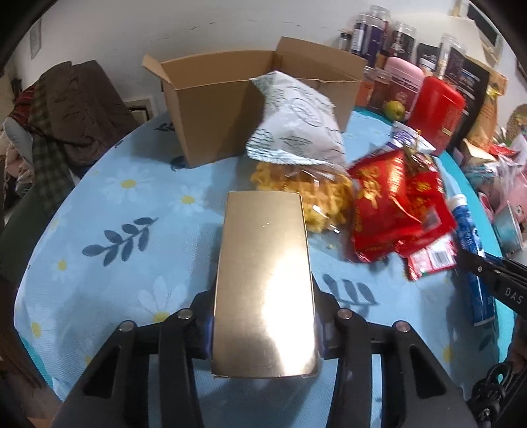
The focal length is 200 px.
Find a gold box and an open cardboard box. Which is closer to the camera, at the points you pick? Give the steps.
Gold box: pixel (263, 280), depth ≈ 9.0 cm
Open cardboard box: pixel (217, 109), depth ≈ 15.4 cm
Depths: 9.0 < 15.4
Answer: gold box
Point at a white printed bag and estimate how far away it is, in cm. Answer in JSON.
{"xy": [296, 128], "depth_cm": 12.1}
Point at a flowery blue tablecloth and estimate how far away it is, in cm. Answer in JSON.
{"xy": [109, 211], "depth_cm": 14.1}
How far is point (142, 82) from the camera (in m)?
0.578
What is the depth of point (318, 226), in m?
0.145
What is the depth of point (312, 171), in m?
0.144
